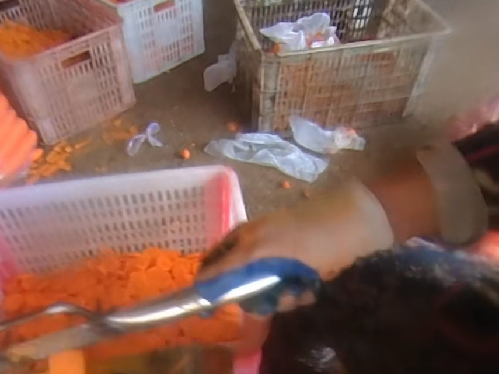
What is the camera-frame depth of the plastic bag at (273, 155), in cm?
127.5
